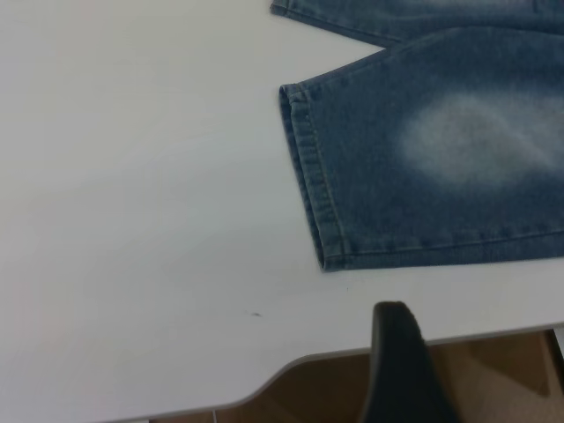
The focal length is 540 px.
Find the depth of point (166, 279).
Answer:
41.3 cm
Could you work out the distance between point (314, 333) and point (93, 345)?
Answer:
16.0 cm
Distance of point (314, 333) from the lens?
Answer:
38.8 cm
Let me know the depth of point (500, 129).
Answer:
44.1 cm
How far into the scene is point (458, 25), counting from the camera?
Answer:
46.8 cm
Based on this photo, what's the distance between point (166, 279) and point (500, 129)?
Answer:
29.2 cm
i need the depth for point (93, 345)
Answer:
39.6 cm
